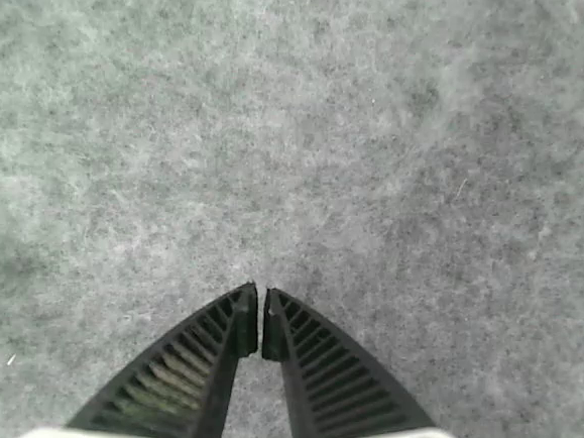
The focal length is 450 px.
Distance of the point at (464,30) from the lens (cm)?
15.0 cm
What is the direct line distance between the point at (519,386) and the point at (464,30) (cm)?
11.4 cm
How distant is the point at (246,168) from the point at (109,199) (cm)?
4.4 cm
